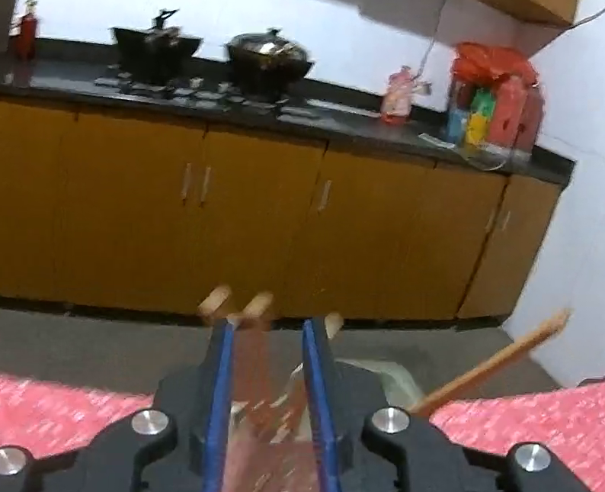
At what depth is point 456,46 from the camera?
2.005m

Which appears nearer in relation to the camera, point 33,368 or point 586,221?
point 33,368

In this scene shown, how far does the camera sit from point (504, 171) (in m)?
1.688

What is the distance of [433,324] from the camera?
2008 millimetres

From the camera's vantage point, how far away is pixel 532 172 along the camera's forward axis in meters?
1.755

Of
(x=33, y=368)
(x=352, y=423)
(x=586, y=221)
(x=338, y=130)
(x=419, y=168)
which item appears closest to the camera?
(x=352, y=423)

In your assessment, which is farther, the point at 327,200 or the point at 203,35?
the point at 203,35

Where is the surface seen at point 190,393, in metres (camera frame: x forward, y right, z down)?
(0.087, -0.022, 0.029)

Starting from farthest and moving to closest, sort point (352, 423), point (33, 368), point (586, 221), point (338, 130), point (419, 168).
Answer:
point (586, 221), point (419, 168), point (338, 130), point (33, 368), point (352, 423)

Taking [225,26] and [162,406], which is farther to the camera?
[225,26]

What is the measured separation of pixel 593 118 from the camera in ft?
5.529

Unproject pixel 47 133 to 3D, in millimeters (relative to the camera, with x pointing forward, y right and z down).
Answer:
(1141, -708, -307)

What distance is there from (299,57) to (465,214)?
33.34 inches

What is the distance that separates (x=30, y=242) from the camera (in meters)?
1.266

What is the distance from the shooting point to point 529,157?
1.964 meters

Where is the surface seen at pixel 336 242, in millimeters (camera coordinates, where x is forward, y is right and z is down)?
(1595, 116, -10)

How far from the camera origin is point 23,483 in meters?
0.056

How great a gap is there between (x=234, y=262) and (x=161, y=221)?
27.7 centimetres

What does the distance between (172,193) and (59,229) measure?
14.56 inches

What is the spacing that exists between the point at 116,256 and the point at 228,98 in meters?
0.607

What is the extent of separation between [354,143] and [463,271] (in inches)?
30.24

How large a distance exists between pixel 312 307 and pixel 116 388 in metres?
0.761

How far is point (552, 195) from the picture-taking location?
183.3 centimetres
